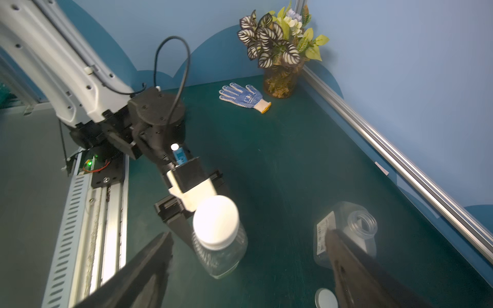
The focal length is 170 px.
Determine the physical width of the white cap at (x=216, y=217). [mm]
Maybe 38 mm.
